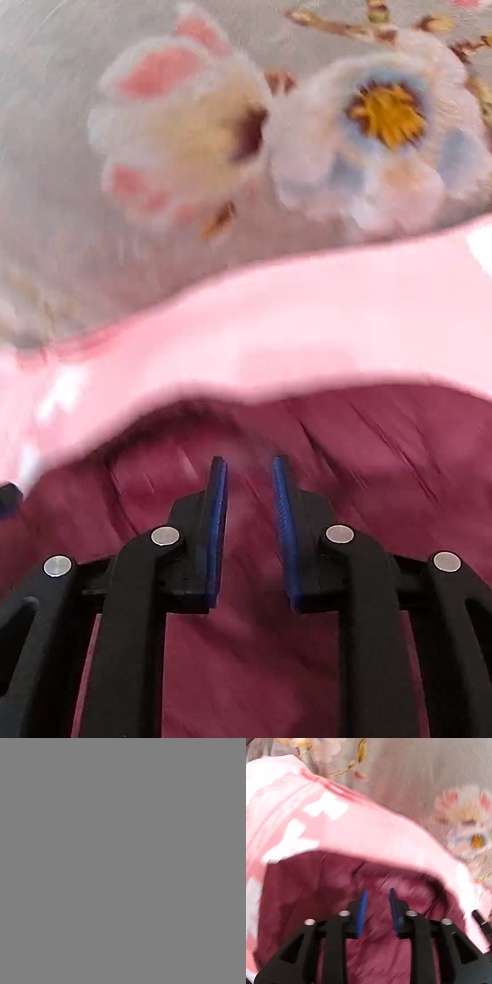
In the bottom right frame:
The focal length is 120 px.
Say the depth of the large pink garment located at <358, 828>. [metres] 0.289 m
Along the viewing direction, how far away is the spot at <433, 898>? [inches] 9.8 in
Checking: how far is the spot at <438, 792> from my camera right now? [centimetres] 20.9 cm
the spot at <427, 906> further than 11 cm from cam Yes
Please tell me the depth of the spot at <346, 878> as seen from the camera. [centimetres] 19.5 cm
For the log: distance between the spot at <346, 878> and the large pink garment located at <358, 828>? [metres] 0.147 m
